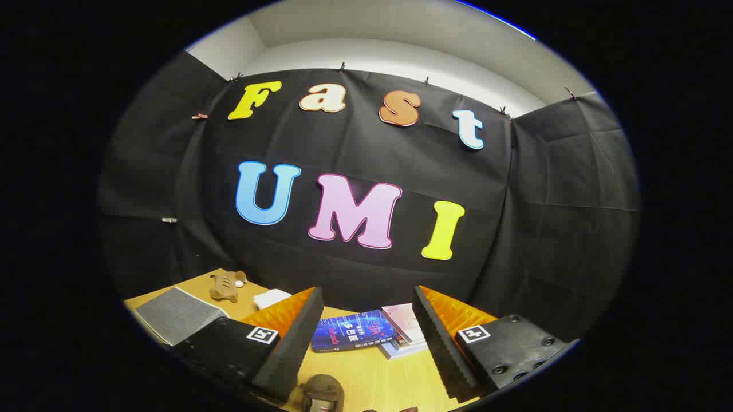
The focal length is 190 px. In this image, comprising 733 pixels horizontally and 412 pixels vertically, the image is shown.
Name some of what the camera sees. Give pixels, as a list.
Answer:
- brown shoe [322,392]

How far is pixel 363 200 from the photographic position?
77.0cm

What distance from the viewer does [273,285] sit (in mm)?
766

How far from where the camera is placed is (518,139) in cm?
76.4

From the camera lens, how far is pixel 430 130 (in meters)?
0.78

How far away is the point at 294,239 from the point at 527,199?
114.6cm

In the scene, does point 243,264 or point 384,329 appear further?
point 243,264

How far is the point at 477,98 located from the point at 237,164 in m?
1.45

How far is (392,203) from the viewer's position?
2.544 feet

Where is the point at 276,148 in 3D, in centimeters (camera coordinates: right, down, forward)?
(-44.4, -35.0, 75.0)

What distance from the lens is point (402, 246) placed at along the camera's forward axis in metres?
0.78

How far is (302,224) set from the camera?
76.2 cm

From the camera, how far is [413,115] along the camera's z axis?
30.69 inches

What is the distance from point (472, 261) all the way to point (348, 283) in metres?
0.60

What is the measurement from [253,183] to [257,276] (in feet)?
1.72

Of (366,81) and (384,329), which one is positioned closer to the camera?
(384,329)

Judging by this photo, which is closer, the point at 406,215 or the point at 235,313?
the point at 235,313

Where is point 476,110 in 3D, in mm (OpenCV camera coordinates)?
(595, -678, 791)
